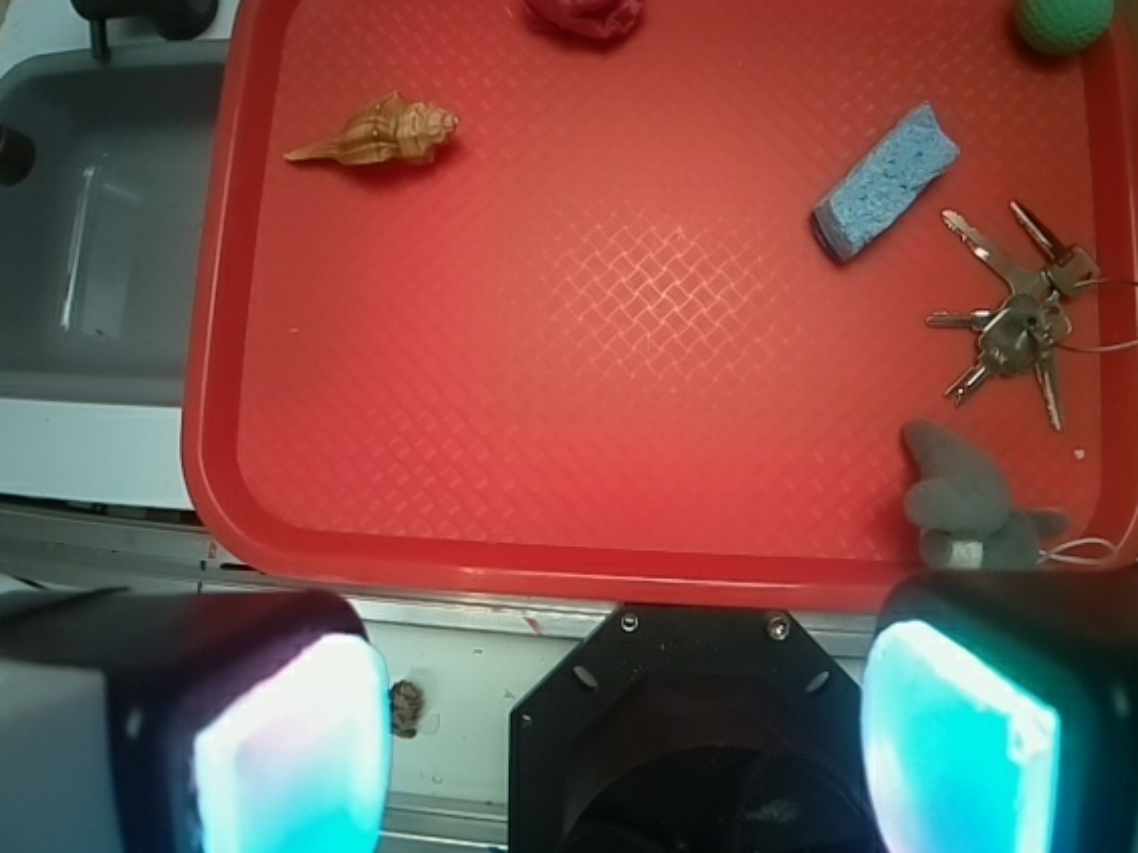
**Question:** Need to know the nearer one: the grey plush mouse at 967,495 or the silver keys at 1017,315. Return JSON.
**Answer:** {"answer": "grey plush mouse"}

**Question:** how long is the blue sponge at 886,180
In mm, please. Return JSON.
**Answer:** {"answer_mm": 75}

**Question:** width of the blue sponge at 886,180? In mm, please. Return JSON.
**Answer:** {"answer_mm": 30}

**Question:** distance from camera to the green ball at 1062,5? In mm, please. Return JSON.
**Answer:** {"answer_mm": 283}

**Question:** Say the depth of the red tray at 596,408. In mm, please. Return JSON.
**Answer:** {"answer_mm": 299}

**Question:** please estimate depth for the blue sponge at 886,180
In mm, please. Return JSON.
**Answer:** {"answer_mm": 284}

